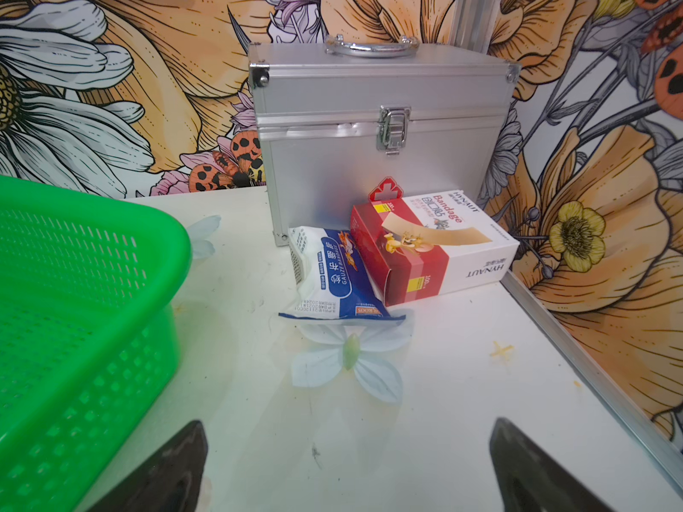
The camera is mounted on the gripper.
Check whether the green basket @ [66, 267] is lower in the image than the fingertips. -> No.
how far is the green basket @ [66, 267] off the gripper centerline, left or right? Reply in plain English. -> I need to move sideways to line up with the green basket, and the move is 0.228 m left.
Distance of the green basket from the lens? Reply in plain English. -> Seen from the camera, the green basket lies at a depth of 0.230 m.
